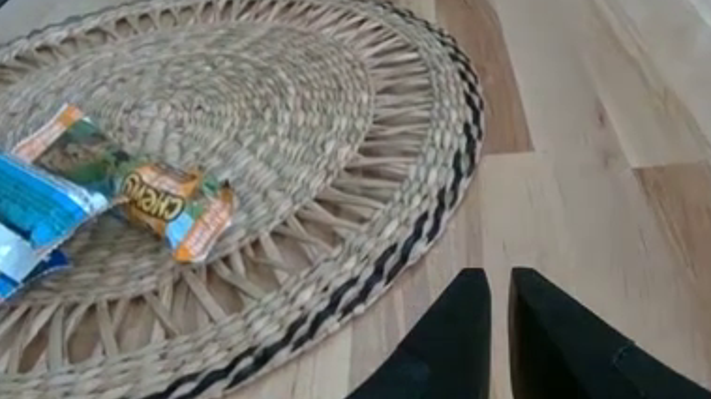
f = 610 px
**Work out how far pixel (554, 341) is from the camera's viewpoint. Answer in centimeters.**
about 7.2 cm

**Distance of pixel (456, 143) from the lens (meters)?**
about 0.309 m

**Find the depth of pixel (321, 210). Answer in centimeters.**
about 28.7 cm

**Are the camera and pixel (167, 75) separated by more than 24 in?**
no

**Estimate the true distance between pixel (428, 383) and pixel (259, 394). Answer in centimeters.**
about 17.5 cm

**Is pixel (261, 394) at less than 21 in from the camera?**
yes

